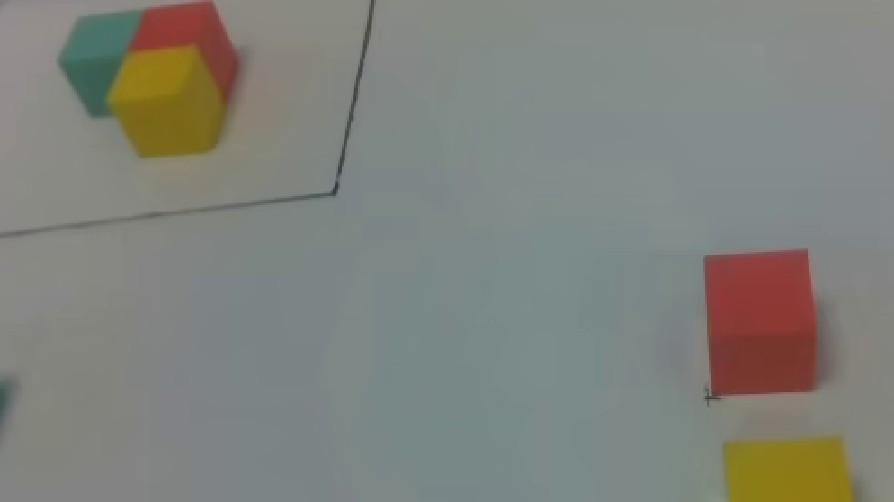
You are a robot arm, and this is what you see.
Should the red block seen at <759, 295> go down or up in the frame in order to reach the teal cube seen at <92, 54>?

up

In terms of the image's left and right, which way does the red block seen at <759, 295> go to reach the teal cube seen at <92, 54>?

left

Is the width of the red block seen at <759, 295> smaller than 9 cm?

yes

